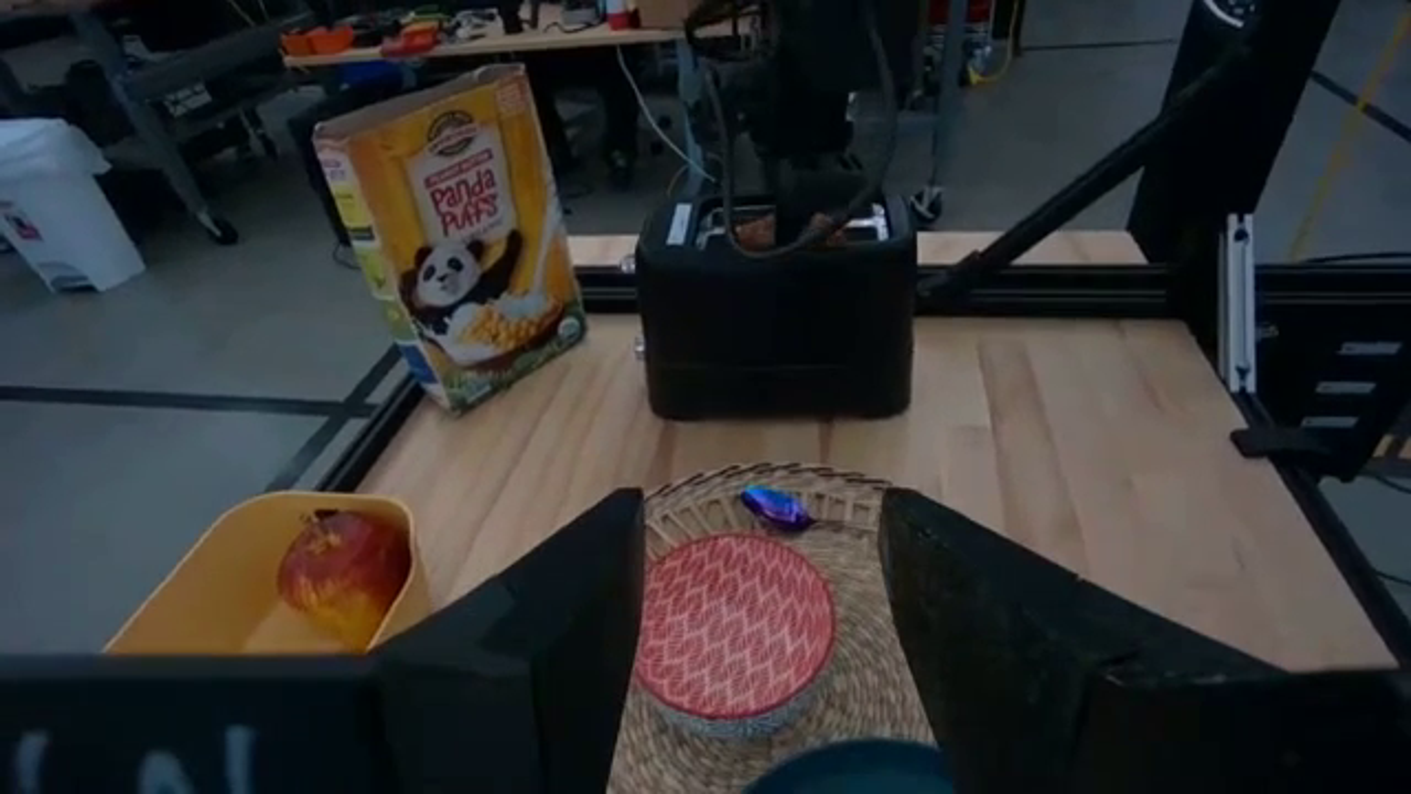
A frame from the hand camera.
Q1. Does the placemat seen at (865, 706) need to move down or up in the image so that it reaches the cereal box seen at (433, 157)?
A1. up

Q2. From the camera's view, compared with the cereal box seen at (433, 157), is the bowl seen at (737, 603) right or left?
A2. right

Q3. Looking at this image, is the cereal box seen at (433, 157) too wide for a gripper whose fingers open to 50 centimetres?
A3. No.

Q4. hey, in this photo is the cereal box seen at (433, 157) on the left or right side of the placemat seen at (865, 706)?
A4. left

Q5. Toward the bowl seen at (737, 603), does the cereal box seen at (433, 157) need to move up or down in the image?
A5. down

